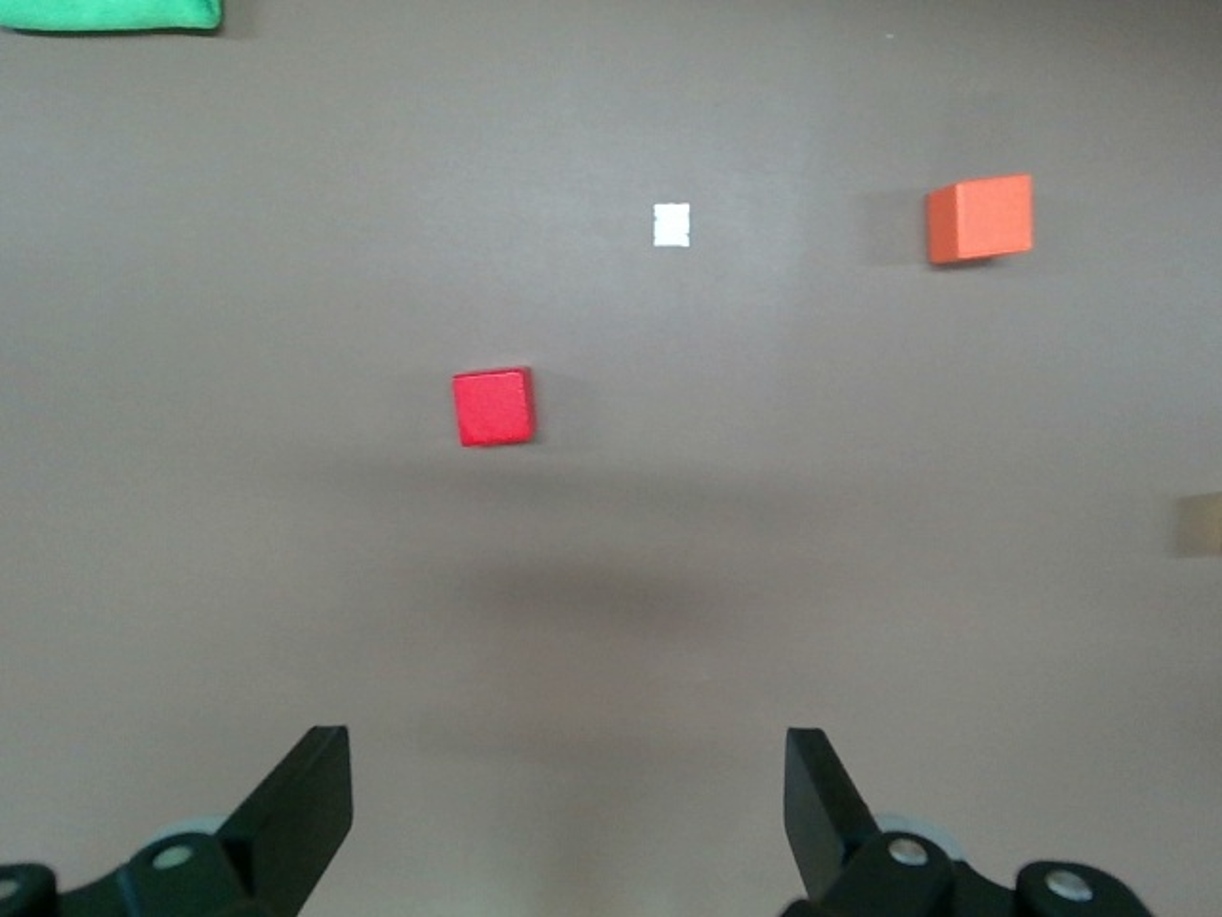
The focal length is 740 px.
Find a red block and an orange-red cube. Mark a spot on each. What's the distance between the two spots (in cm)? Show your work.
Red block: at (493, 400), depth ~ 50.9 cm
Orange-red cube: at (978, 218), depth ~ 48.7 cm
Offset across the image ~ 34.5 cm
Depth offset = 50.9 - 48.7 = 2.2 cm
Distance = sqrt(offset across the image**2 + depth offset**2) = sqrt(34.5**2 + 2.2**2) = 34.6 cm
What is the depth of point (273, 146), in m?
0.52
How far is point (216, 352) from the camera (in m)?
0.55
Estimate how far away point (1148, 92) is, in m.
0.51
